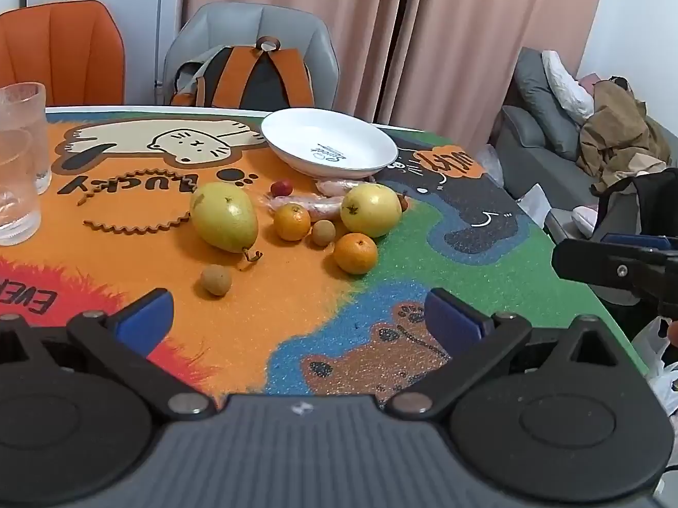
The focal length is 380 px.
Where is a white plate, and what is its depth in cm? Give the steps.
Position in the image: (323, 144)
Opposite edges: (262, 132), (396, 158)
Span in the image = √((396 − 262)² + (158 − 132)²) = 136 px
True span ≈ 19.9 cm
Distance = focal length × true span ÷ span in the image = 380 × 19.9 ÷ 136 = 55.6 cm
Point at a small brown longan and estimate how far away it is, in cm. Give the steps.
Position in the image: (214, 278)
Opposite edges: (203, 269), (228, 289)
Span in the image = √((228 − 203)² + (289 − 269)²) = 32 px
True span ≈ 2.8 cm
Distance = focal length × true span ÷ span in the image = 380 × 2.8 ÷ 32 = 33.2 cm
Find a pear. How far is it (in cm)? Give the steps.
Position in the image: (223, 216)
Opposite edges: (219, 182), (227, 251)
Span in the image = √((227 − 219)² + (251 − 182)²) = 69 px
True span ≈ 6.7 cm
Distance = focal length × true span ÷ span in the image = 380 × 6.7 ÷ 69 = 36.9 cm
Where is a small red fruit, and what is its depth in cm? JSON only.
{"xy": [283, 188], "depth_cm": 46.1}
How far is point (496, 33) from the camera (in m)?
1.776
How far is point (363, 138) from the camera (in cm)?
61.8
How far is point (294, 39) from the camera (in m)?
1.002
